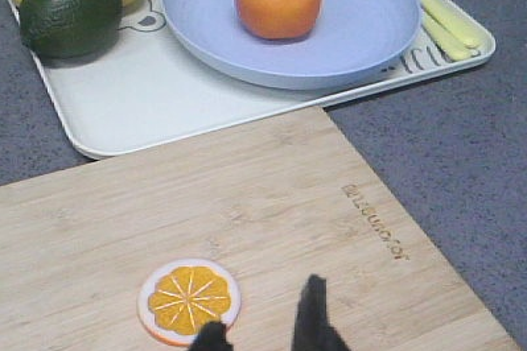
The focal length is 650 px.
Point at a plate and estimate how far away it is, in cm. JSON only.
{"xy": [369, 20], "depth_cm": 60.1}
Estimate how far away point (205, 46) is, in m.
0.553
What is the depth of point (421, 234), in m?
0.408
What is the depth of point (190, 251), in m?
0.394
